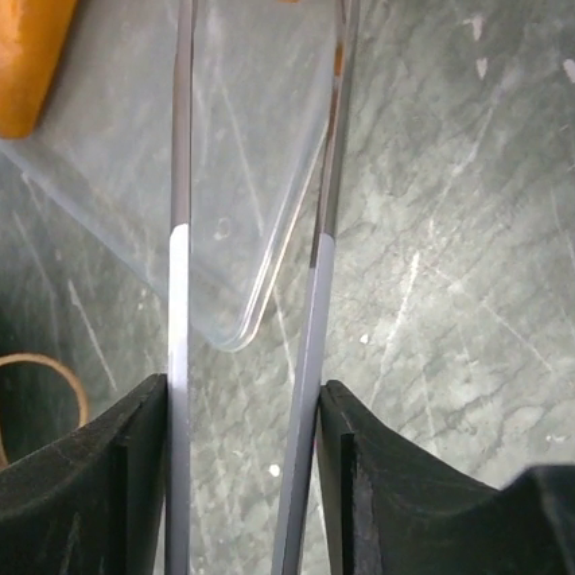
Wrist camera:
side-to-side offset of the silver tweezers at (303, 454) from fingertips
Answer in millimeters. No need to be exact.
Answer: 14 mm right
